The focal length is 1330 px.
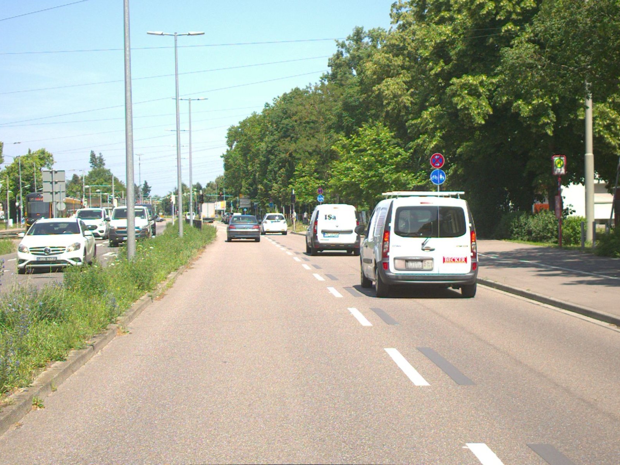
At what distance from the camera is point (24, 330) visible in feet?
39.5

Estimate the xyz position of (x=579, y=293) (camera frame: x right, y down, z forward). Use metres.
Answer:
(4.49, 1.01, 22.25)

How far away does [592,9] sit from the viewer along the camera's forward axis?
36561mm

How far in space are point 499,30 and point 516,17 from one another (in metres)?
4.33

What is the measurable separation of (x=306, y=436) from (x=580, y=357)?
5.57 metres

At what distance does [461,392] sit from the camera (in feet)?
36.7

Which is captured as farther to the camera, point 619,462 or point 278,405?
point 278,405

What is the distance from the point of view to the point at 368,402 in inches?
419

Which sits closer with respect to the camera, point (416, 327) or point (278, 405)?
point (278, 405)

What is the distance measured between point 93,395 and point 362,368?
297 cm

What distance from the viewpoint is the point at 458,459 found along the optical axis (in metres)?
8.25

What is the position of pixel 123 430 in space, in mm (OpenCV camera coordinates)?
(-1303, 1373, 9268)

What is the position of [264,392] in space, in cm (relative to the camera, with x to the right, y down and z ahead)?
(-38, 133, 1111)

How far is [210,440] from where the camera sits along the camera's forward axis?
350 inches

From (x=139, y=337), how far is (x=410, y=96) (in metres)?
64.4

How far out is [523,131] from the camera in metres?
56.8

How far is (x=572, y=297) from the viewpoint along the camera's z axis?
21.5 metres

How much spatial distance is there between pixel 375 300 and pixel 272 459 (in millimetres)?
14029

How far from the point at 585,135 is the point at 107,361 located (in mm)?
45963

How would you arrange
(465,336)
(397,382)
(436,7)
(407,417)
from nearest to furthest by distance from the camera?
(407,417)
(397,382)
(465,336)
(436,7)

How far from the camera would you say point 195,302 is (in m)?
21.7

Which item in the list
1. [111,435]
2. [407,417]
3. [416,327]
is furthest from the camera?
[416,327]

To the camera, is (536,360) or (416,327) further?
(416,327)
